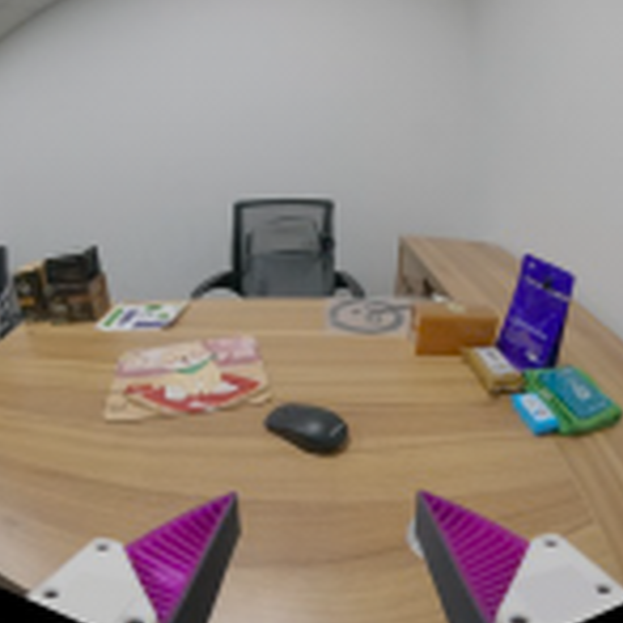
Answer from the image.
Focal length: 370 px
If you measured straight from the spot at <358, 91> to the spot at <141, 180> with a ruler, what would you get? Answer in a sentence.

The direct distance between the spot at <358, 91> and the spot at <141, 180> works out to 1.23m.

how far away is the spot at <141, 180> from the camera in this shot
Answer in a sentence.

The estimated depth of the spot at <141, 180> from the camera is 1.82m.

In the actual world, the spot at <468, 197> is how far from the spot at <493, 146>? Answer in a sentence.

In the real scene, the spot at <468, 197> and the spot at <493, 146> are separated by 0.36m, point to point.

Need depth of the spot at <493, 146> from the camera. Answer in a sentence.

The photo places the spot at <493, 146> at a depth of 1.52m.

Distance of the spot at <510, 277> relative to the spot at <180, 294>? Answer in a sentence.

In the real scene, the spot at <180, 294> and the spot at <510, 277> are separated by 1.72m, point to point.

From the camera, how far is the spot at <468, 197>? Answer in a sentence.

Measured from the camera, the spot at <468, 197> is 1.82m away.

